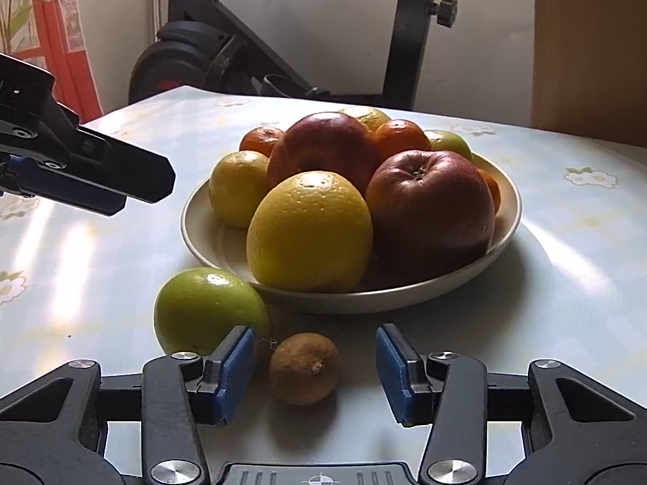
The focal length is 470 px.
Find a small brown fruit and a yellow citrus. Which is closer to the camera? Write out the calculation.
Small brown fruit: pixel (306, 376), depth ≈ 16.5 cm
Yellow citrus: pixel (309, 231), depth ≈ 19.5 cm
Depths: 16.5 < 19.5
Closer to the camera: small brown fruit
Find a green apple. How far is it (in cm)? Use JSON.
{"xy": [210, 309], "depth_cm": 17.5}
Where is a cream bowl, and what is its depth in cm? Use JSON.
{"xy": [463, 280], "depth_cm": 19.9}
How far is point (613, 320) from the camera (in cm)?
19.1
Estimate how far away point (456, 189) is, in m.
0.202
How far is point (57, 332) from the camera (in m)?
0.223
